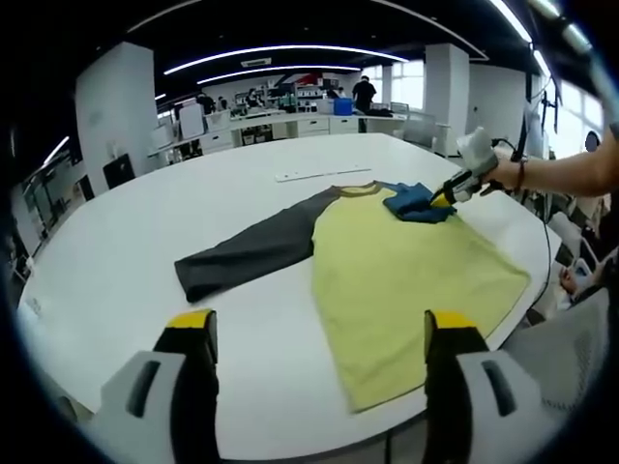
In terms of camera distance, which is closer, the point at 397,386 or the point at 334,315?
the point at 397,386

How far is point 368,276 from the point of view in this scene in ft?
0.890

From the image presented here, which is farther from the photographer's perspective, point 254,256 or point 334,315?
point 254,256

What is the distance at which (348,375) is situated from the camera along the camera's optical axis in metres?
0.165

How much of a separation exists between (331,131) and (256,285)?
241.9 cm

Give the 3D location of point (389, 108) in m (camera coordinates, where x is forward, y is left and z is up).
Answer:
(3.864, -1.603, 2.707)

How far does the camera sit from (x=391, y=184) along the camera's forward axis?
51.6 centimetres

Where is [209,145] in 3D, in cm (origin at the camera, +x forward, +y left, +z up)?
(190.7, 121.8, 92.0)

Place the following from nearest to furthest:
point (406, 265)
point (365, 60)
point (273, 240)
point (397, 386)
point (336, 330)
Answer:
point (397, 386) < point (336, 330) < point (406, 265) < point (273, 240) < point (365, 60)

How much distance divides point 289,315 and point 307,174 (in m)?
0.449

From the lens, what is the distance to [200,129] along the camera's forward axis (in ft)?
5.966

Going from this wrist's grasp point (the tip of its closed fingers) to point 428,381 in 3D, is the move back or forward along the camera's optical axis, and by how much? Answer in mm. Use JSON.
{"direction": "back", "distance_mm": 59}

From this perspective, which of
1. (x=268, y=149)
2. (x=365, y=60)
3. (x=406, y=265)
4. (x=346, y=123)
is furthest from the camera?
(x=365, y=60)

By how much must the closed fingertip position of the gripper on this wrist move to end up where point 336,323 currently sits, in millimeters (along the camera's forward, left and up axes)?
(94, -23, -60)

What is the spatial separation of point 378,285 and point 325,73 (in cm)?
736.9

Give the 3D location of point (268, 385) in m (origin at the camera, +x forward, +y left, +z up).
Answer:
(0.157, 0.051, -0.159)

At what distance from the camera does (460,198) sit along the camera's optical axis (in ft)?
1.072

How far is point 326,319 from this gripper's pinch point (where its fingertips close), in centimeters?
11.5

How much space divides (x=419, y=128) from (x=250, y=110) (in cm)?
419.6

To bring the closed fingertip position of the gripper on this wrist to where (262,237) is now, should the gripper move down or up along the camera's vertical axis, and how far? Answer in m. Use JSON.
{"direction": "up", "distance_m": 0.034}

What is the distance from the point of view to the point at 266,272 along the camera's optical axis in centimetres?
28.7

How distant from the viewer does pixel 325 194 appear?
1.532ft

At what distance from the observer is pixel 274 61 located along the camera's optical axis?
4.535 m

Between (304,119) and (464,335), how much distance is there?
8.141ft

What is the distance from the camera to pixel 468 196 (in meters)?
0.314

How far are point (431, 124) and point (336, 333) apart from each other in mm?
3059

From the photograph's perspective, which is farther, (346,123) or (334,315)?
(346,123)
